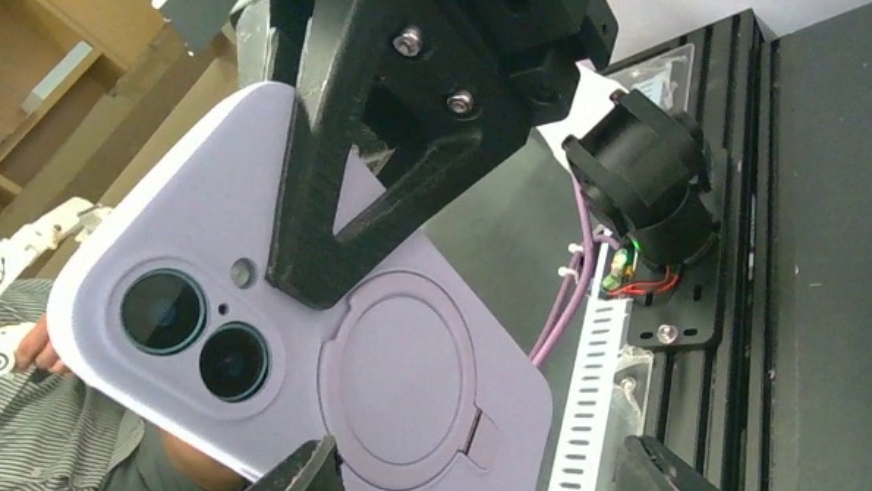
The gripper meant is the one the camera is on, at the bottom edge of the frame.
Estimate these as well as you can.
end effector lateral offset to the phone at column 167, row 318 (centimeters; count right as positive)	-5.8
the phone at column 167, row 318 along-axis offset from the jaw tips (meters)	0.019
